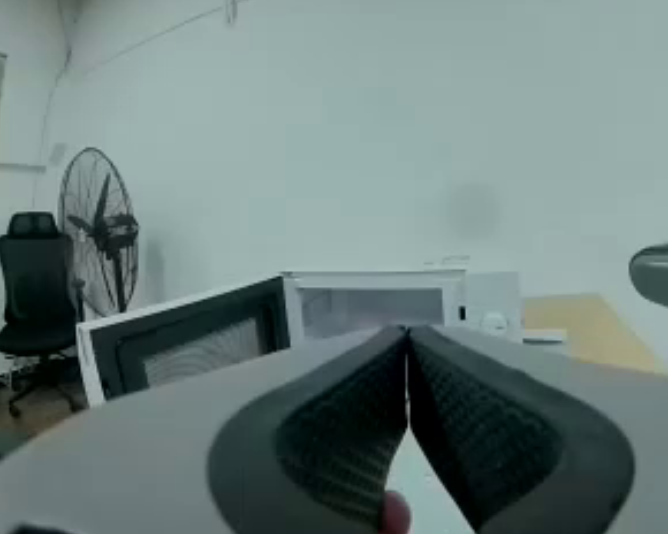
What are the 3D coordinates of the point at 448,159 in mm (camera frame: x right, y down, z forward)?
(384, -353, 1092)

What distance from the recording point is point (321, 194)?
132.5 cm

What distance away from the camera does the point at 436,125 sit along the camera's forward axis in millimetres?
1083

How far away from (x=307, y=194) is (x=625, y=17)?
4.472 feet

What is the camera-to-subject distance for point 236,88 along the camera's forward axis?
4.647 ft

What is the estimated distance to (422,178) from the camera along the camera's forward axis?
1144mm

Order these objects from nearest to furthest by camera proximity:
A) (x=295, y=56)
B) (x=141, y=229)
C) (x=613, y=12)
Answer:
(x=613, y=12), (x=295, y=56), (x=141, y=229)

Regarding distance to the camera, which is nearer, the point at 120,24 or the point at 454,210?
the point at 454,210

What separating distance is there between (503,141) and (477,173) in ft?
0.46

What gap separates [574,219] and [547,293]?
262 millimetres

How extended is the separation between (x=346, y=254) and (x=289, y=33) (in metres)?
0.96

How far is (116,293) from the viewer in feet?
5.40

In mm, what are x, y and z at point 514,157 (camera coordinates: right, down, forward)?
(589, -336, 995)

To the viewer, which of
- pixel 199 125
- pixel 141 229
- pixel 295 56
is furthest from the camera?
pixel 141 229

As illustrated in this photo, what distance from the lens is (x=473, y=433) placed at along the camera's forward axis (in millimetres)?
86

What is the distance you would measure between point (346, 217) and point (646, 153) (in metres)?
1.08

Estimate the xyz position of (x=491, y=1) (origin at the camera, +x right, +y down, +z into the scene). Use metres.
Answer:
(0.541, -0.915, 0.890)

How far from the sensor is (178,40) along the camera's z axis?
1535mm

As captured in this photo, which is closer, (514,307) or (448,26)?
(514,307)

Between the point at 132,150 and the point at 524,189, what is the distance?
196.6cm

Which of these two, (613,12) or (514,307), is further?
(613,12)

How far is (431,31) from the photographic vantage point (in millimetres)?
1009

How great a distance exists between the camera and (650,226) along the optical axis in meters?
0.85
